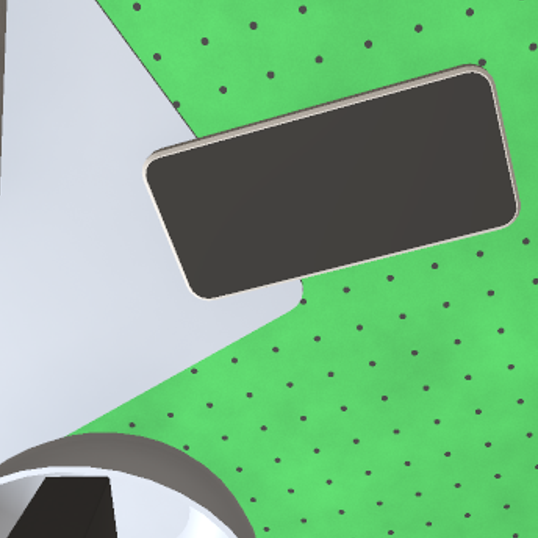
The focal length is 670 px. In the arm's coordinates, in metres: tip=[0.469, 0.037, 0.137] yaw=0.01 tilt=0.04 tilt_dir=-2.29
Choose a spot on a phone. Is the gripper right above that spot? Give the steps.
Phone: at (337, 183)
Where the gripper would land: (342, 160)
Gap right in the picture ≈ -0.002 m
Gap up in the picture ≈ -0.010 m
Picture right, in the arm's axes = (cos(yaw), sin(yaw)) = (cos(0.01), sin(0.01)) = (1.000, 0.010)
Picture up, in the arm's axes = (-sin(yaw), cos(yaw)) = (-0.010, 1.000)
Move = gap right × picture right + gap up × picture up = -0.002 × (1.000, 0.010) + (-0.010) × (-0.010, 1.000) = (-0.002, -0.010) m
Target = tip + move = (0.469, 0.037) + (-0.002, -0.010) = (0.467, 0.027) m
Length of the move = √((-0.002)² + (-0.010)²) = 0.010 m
Lined up (within 0.02 m)? 0.010 < 0.02, so yes
